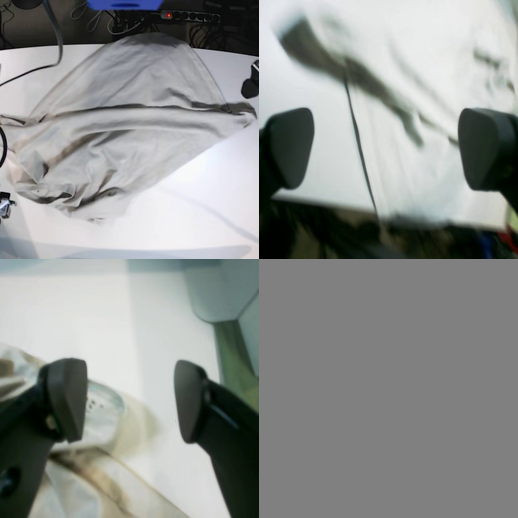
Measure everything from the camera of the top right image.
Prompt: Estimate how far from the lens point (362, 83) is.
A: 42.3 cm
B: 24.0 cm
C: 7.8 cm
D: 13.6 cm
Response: B

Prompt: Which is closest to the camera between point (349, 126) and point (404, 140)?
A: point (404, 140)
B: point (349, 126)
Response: B

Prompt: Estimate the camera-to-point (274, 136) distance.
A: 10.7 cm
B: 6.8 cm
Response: B

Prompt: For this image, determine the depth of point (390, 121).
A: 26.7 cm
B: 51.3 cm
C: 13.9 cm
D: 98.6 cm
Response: A

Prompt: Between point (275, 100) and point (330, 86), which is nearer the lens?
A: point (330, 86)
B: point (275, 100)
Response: B

